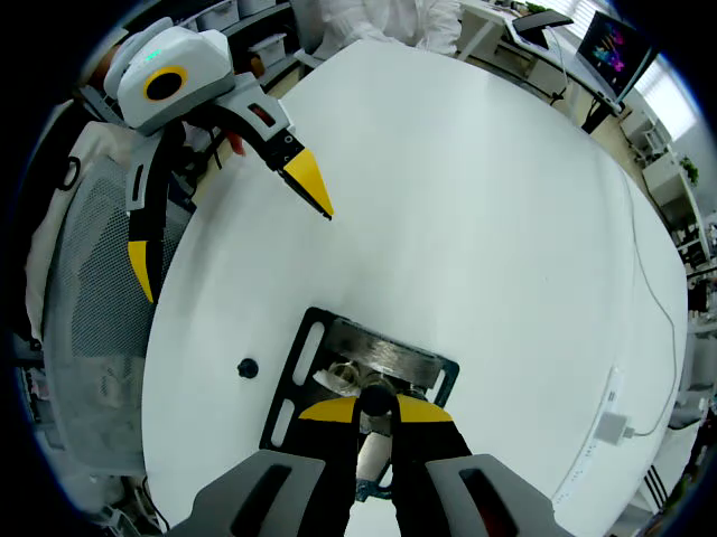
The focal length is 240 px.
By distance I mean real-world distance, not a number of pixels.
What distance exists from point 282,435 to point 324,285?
0.473 feet

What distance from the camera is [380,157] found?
0.729ft

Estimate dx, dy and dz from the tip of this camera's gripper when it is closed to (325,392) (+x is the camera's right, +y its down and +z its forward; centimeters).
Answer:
(-4.0, 2.6, 5.1)

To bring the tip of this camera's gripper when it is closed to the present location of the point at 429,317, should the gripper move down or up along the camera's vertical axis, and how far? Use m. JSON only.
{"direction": "up", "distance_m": 0.034}

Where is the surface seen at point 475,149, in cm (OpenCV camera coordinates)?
(12.5, -16.0, 22.8)

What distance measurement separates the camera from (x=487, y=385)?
184mm

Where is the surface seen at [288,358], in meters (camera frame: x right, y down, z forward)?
(-0.068, 0.062, 0.183)

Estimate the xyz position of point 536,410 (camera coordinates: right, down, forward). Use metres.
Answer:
(0.174, 0.132, 0.178)

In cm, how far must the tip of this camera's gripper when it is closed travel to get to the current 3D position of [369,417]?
2.8

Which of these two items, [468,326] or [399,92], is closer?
[468,326]

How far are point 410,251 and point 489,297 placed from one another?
84mm

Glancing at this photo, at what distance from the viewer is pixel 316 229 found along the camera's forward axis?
20.7 centimetres

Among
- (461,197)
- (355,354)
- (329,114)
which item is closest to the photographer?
(355,354)

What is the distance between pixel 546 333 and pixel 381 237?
195 millimetres

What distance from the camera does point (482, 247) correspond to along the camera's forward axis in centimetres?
20.6

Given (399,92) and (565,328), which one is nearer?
(565,328)

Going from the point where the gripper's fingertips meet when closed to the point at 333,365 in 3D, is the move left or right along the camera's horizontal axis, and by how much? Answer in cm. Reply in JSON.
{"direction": "left", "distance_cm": 2.8}

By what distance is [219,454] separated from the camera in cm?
16.6

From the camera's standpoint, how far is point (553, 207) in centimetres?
21.8

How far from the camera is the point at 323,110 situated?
237 millimetres

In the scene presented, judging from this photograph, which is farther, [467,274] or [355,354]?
[467,274]

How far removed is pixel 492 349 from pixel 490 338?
0.01 m

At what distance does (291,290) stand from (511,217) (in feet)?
0.76

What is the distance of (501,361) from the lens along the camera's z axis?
0.19 metres

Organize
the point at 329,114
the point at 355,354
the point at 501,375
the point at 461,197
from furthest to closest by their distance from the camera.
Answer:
the point at 329,114
the point at 461,197
the point at 501,375
the point at 355,354

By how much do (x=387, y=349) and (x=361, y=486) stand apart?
12.6cm

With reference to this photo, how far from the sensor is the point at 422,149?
225 millimetres
